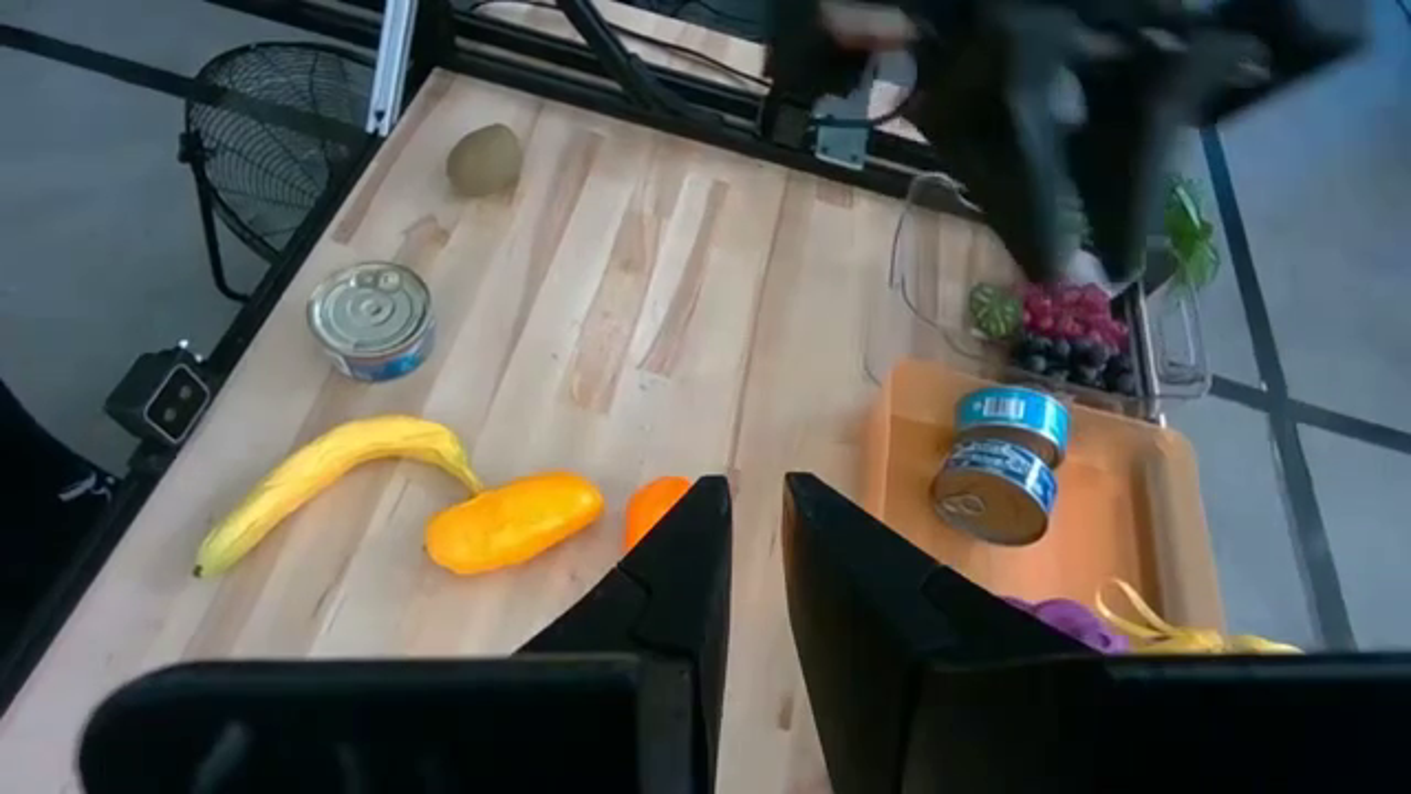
To centre the brown kiwi, which direction would be counterproductive to pan, right or left? -> Right
Which side edge, right or left, could the brown kiwi reach only after the longer sideways trip? -> Right
Of the two upright gridlines in a rule-of-thirds overlay, which one, right or left, is closer to the orange tray at (x=1129, y=532)? -> Right
